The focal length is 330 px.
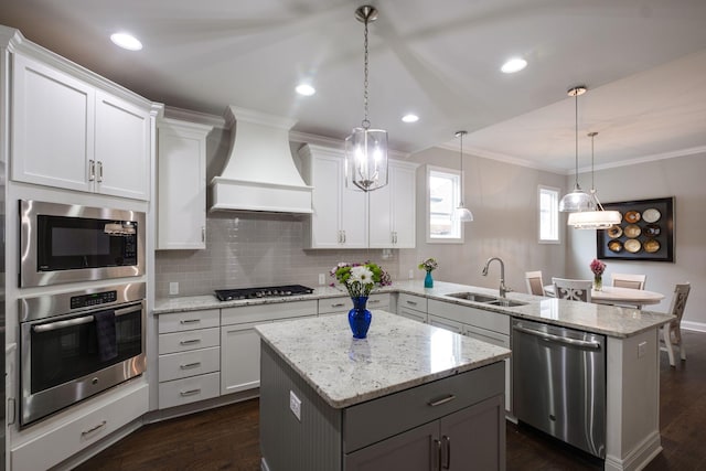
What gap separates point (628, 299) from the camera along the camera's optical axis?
12.6ft

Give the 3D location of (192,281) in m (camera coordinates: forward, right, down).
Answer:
(3.23, -1.59, 0.46)

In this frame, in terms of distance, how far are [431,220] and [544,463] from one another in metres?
3.26

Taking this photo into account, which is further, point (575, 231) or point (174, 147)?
point (575, 231)

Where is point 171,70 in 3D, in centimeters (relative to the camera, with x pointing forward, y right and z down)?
(246, -136, -124)

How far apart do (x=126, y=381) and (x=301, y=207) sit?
6.63 ft

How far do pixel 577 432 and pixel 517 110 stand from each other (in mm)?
2705

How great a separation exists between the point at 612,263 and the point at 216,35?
23.9ft

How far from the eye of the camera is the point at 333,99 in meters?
2.95

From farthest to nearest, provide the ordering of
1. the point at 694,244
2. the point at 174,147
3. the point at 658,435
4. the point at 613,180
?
the point at 613,180
the point at 694,244
the point at 174,147
the point at 658,435

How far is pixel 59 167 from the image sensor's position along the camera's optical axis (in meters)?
1.99

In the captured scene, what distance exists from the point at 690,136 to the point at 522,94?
12.3 ft

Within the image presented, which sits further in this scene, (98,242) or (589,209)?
(589,209)

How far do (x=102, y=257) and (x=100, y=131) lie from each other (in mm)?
857

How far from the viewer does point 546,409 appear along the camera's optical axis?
235cm

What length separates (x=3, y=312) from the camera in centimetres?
171

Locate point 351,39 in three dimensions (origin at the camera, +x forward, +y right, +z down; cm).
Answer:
(207, -1, -125)

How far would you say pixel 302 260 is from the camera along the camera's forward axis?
386 cm

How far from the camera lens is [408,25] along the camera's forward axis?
1.95 metres

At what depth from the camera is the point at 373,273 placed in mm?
1701

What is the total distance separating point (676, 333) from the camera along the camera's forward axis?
3.82 m

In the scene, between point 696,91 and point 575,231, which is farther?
point 575,231

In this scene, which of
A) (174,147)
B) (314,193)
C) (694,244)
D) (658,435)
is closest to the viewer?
(658,435)
